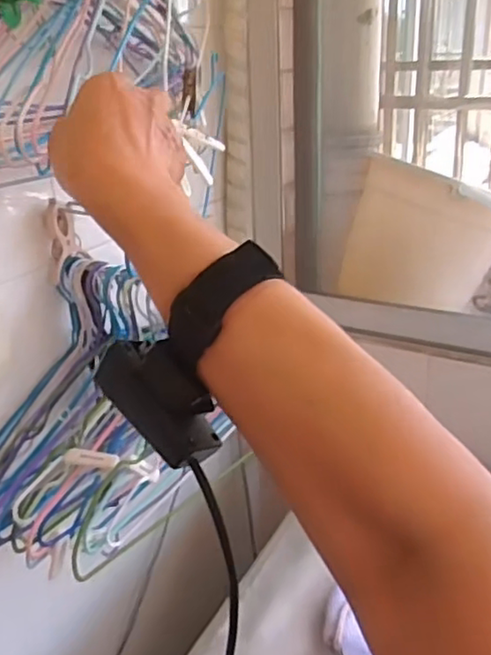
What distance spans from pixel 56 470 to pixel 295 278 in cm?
58.9

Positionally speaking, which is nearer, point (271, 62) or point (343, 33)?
point (271, 62)

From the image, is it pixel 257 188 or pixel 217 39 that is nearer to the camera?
pixel 217 39

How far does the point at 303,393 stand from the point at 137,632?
82.9cm

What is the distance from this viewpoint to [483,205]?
0.965m

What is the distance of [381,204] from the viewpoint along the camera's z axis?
3.457 ft

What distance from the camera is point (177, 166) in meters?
0.374

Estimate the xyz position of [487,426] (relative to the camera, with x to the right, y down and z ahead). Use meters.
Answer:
(0.379, 0.154, 0.978)

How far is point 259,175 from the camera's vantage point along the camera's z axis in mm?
1032

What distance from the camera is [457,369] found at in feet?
3.191

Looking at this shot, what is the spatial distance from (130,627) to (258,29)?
2.974 feet

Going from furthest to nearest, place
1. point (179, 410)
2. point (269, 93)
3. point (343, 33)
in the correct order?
1. point (343, 33)
2. point (269, 93)
3. point (179, 410)

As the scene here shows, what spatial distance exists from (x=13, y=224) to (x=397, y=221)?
0.632 metres

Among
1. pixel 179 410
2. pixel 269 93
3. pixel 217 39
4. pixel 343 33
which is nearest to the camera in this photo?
pixel 179 410

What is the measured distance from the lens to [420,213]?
1.011 metres

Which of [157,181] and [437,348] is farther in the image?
[437,348]

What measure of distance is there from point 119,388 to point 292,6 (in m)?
0.790

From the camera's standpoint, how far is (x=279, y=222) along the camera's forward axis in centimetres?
105.4

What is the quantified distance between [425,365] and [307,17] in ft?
1.826

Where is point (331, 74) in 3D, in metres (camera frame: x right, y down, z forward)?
(0.162, -0.474, 1.158)

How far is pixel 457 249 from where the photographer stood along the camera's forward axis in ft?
3.424

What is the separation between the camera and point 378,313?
98.4 cm

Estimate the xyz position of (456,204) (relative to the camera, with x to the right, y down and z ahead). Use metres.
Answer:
(0.333, -0.195, 0.979)
